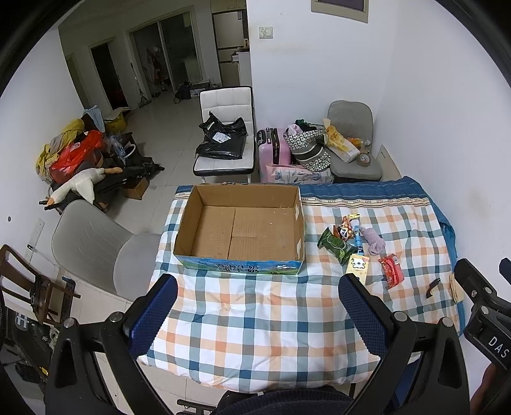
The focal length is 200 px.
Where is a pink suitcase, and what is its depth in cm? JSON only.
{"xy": [274, 149], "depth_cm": 132.7}
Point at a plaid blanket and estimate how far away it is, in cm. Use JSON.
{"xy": [247, 333], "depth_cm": 44.3}
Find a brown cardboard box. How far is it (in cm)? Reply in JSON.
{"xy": [135, 193], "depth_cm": 173.6}
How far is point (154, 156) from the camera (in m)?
2.196
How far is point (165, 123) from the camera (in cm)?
274.8
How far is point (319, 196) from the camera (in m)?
0.717
